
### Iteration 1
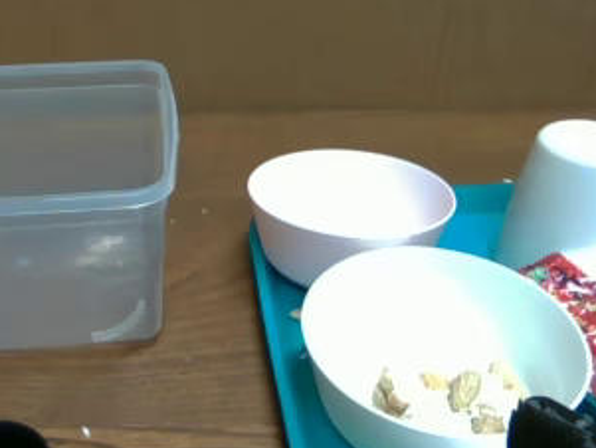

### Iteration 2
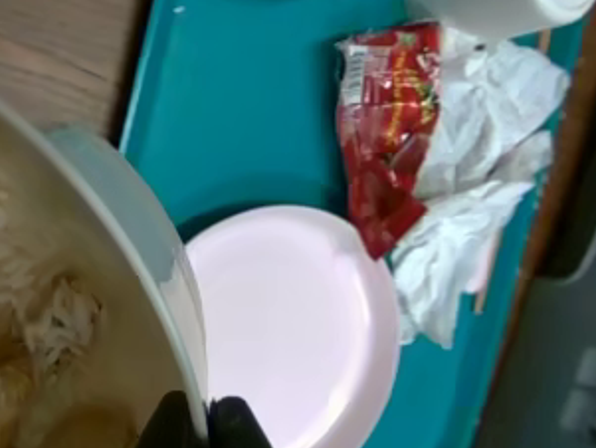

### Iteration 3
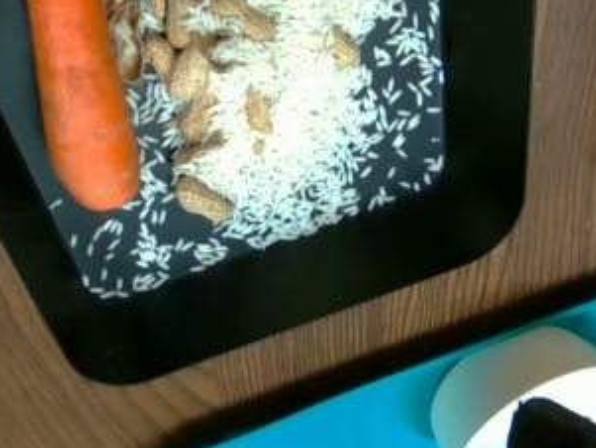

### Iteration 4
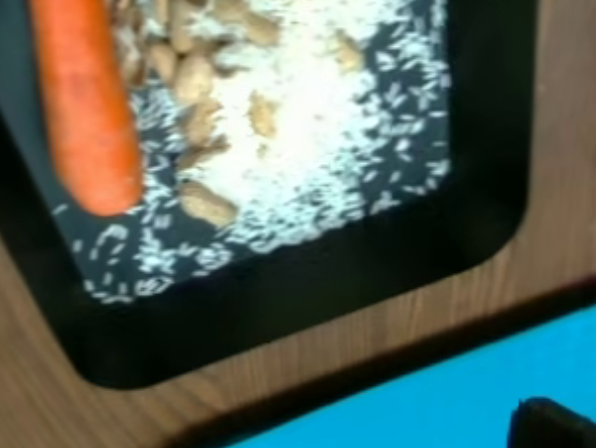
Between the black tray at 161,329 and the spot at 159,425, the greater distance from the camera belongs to the spot at 159,425.
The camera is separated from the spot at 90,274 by 10.1 in.
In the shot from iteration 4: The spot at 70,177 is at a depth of 8.0 in.
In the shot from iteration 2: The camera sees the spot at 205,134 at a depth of 13.5 in.
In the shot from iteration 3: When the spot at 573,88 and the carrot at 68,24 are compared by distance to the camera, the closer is the carrot at 68,24.
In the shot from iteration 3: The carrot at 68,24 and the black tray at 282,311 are 5.7 in apart.
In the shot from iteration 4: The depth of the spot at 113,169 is 8.0 in.
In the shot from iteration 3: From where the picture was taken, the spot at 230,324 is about 10.5 in away.
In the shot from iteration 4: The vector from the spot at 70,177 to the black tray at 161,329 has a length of 3.5 in.
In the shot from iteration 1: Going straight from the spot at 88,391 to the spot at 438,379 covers 6.6 in.
